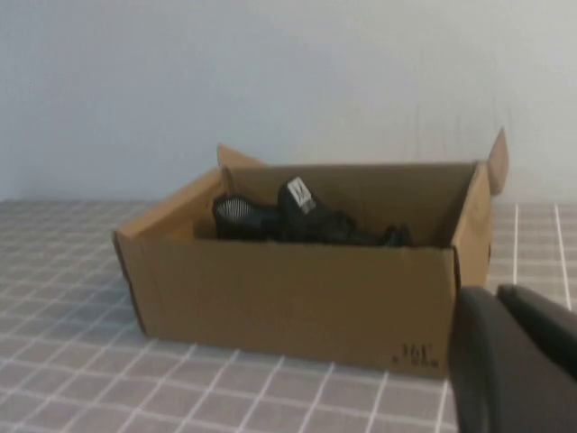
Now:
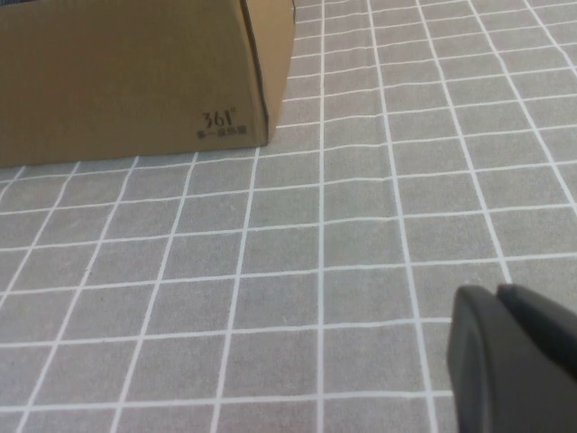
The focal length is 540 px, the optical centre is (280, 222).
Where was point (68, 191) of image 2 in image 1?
[272, 383]
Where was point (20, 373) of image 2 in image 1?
out of view
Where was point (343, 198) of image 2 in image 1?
out of view
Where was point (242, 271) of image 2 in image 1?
out of view
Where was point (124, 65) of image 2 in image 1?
[345, 293]
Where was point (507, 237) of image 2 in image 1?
out of view
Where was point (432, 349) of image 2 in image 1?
out of view
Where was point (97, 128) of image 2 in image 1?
[308, 334]
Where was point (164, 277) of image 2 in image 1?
out of view
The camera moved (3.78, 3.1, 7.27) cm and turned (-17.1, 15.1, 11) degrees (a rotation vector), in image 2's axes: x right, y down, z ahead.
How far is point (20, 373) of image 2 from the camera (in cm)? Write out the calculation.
In image 1: out of view, so can't triangulate
Depth by eye ≈ 28.5 cm
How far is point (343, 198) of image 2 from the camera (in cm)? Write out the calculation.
In image 1: out of view, so can't triangulate
Depth by eye ≈ 34.8 cm
